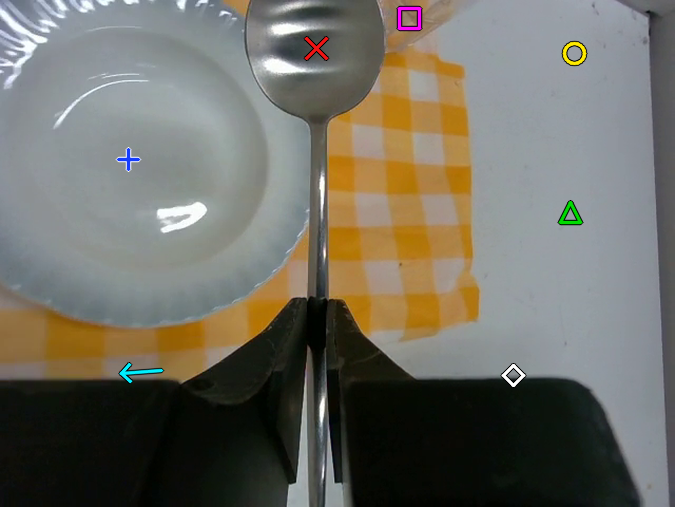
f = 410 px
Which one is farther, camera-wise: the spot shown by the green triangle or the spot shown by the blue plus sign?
the spot shown by the green triangle
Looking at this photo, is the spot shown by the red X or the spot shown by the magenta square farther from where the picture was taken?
the spot shown by the magenta square
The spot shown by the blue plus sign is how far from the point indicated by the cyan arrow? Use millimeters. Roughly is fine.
112 millimetres
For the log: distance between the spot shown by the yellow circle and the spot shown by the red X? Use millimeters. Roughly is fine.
415 millimetres
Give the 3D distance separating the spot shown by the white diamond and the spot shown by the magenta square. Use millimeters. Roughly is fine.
302 millimetres
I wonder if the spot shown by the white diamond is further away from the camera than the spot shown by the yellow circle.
no
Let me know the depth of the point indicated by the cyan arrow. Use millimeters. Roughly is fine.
214 millimetres
